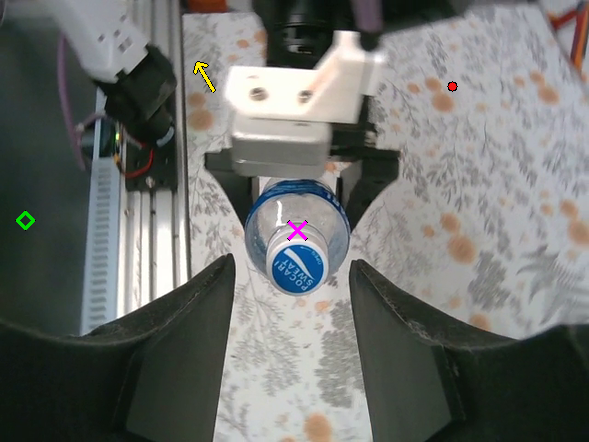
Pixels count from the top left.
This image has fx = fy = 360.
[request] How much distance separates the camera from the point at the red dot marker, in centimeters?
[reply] 63.3 centimeters
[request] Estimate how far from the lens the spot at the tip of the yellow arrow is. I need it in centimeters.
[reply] 60.8 centimeters
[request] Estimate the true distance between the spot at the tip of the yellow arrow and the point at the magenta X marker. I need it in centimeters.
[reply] 53.3 centimeters
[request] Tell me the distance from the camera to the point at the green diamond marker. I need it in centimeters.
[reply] 48.4 centimeters
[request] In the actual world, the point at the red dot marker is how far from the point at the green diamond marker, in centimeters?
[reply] 69.9 centimeters
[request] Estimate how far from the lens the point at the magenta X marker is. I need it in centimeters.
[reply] 17.9 centimeters
